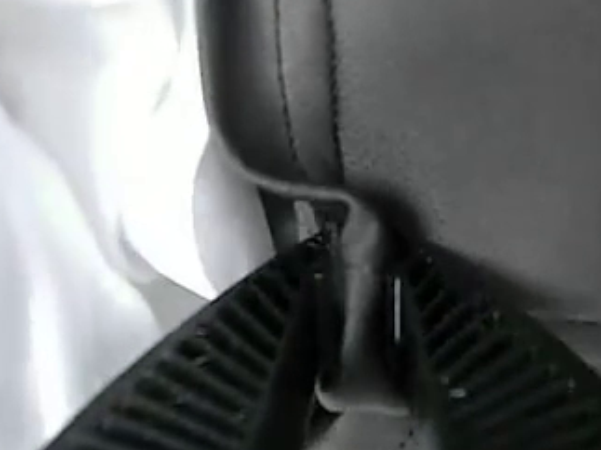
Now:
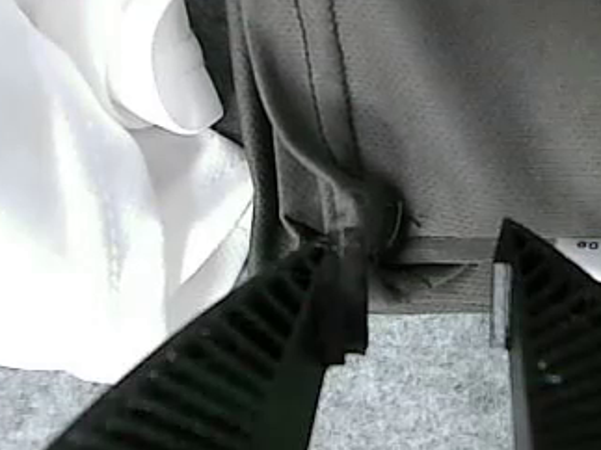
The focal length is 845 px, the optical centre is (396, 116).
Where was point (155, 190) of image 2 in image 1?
hidden
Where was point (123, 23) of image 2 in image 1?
[145, 128]
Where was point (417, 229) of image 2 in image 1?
out of view
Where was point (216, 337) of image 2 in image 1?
on the gripper
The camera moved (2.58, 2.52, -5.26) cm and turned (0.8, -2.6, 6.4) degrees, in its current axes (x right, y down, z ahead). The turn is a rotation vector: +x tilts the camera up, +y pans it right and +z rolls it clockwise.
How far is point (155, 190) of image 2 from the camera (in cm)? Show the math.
Match in image 1: hidden, so can't triangulate
Estimated depth ≈ 17.2 cm
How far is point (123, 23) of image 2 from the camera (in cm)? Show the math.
Match in image 1: (145, 128)
Lens distortion: small
Without the rotation = (145, 128) rotated by (-0.8, 2.6, -6.4) degrees = (190, 165)
Disparity in y = 165 - 23 = 142 px
Pixels from centre = 165 - 116 = 49 px
Depth = (focal length · move down - pixels from centre · move ahead) / disparity = (845 · 2.52 - 49 · (-5.26)) / 142 = (2129.4 - (-257.74)) / 142 = 2387.14 / 142 = 16.8 cm
